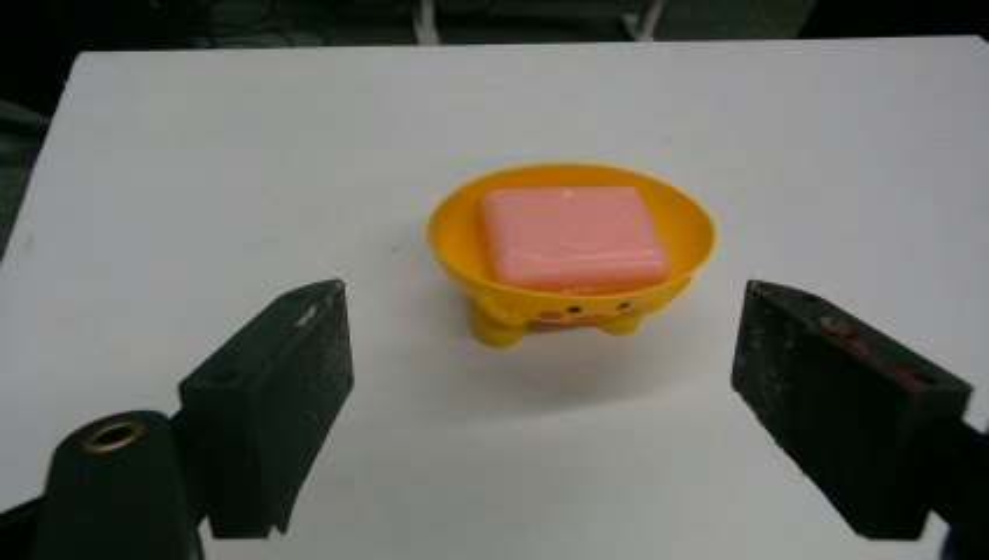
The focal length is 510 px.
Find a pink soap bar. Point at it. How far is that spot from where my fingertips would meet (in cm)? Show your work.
Where the fingertips would meet: pixel (540, 309), depth ≈ 11.2 cm
Pink soap bar: pixel (574, 241), depth ≈ 21.1 cm
Ahead = object depth - fingertip depth = 21.1 - 11.2 = 9.9 cm
Right of the fingertips ≈ 2.4 cm
Down from the fingertips ≈ -2.2 cm
Distance = sqrt(ahead^2 + right^2 + down^2) = sqrt(9.9^2 + 2.4^2 + (-2.2)^2) = 10.4 cm
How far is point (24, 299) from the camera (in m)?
0.23
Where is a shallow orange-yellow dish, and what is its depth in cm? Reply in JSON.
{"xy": [509, 309], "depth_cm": 20.3}
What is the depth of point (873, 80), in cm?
44.4
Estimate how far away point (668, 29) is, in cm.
170.7
